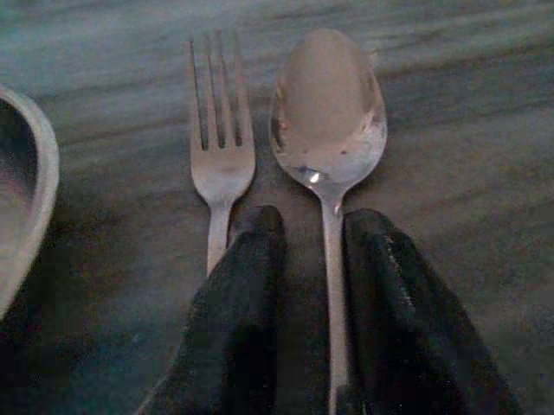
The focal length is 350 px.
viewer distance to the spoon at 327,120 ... 121 mm
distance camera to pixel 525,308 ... 86 mm
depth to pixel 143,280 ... 97 mm
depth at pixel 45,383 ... 82 mm
